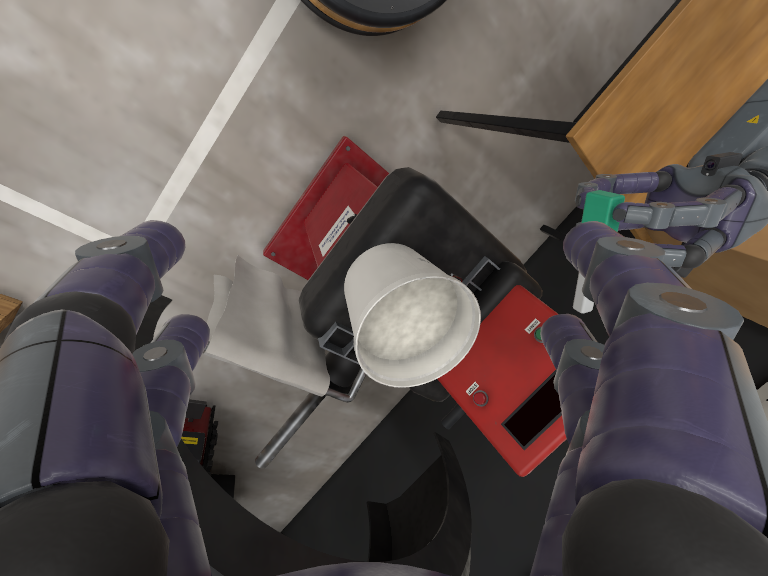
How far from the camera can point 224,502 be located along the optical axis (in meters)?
0.500

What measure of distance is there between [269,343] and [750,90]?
4.017ft

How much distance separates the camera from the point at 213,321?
0.711m

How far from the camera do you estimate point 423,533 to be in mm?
1042

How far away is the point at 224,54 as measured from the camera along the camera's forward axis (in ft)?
3.520

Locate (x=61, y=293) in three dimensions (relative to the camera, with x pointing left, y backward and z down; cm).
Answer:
(7.6, -8.1, 0.1)

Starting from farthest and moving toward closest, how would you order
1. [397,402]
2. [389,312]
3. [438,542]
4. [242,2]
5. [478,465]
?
[397,402] > [478,465] > [242,2] > [438,542] > [389,312]

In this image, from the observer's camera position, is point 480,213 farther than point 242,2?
Yes

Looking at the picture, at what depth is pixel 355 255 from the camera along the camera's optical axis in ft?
2.260

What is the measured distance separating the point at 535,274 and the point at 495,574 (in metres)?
1.262

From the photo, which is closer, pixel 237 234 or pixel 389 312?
pixel 389 312

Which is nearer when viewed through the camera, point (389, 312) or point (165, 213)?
point (389, 312)

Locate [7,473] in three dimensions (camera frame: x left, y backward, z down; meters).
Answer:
(0.044, -0.041, 0.022)

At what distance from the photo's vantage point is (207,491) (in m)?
0.498

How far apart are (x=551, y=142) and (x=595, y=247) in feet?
5.577

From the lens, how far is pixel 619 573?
0.119ft

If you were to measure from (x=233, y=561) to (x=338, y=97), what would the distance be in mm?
1280

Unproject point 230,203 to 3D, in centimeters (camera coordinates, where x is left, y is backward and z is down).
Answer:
(56.5, -127.7, -31.1)

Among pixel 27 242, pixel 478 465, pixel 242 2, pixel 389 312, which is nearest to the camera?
pixel 389 312

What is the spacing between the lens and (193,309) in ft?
4.672

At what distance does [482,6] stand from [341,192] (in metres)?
0.834

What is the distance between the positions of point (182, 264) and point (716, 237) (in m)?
1.477

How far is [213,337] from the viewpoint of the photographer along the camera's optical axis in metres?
0.615
